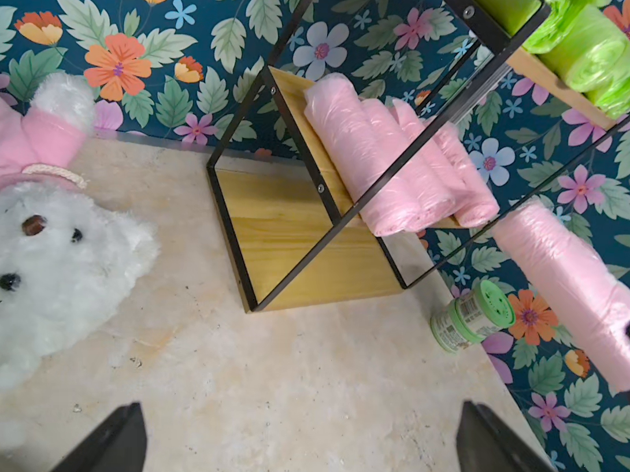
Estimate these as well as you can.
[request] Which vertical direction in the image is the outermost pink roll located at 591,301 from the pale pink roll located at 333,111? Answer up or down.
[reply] down
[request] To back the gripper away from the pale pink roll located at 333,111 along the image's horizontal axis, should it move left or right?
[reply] left
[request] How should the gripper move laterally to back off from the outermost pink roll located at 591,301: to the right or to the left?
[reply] left
